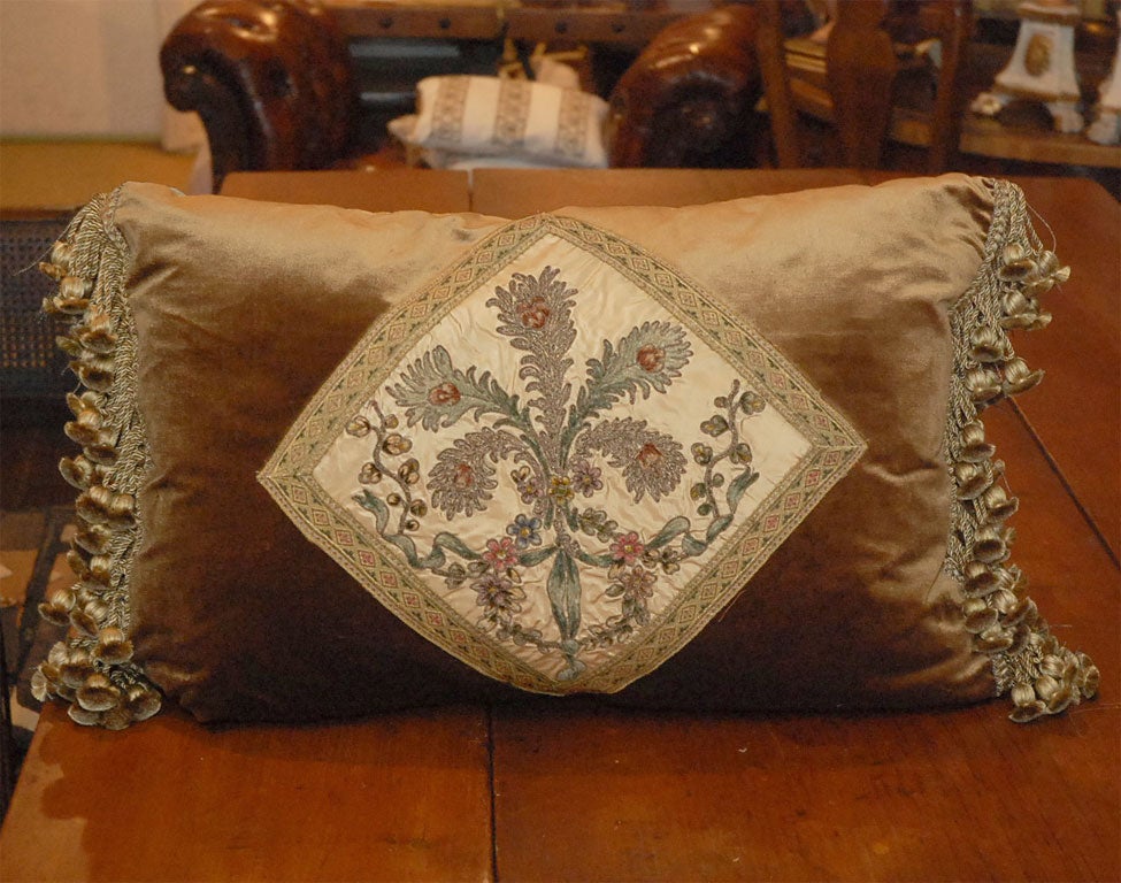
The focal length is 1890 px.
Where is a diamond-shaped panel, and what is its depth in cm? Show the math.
Pixel: (561, 460)
Opposite edges: (262, 478), (860, 442)
Apparent size = sqrt((860 - 262)^2 + (478 - 442)^2) = 599 px
True size: about 34.9 cm
Distance = focal length * true size / apparent size = 1890 * 34.9 / 599 = 110.1 cm
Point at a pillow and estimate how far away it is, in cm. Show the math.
Pixel: (550, 458)
Opposite edges: (67, 466), (984, 450)
Apparent size = sqrt((984 - 67)^2 + (466 - 450)^2) = 917 px
True size: about 54.2 cm
Distance = focal length * true size / apparent size = 1890 * 54.2 / 917 = 111.7 cm
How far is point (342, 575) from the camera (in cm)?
110.9
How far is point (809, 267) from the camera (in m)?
1.113
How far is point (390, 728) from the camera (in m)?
1.167
